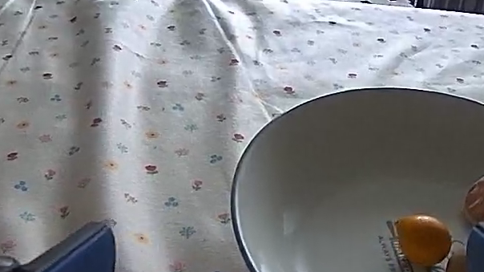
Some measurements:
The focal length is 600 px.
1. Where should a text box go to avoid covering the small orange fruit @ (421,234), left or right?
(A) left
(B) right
A
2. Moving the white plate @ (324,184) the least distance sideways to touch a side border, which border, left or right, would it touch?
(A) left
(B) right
B
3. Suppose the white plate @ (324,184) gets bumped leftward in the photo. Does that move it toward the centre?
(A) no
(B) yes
B
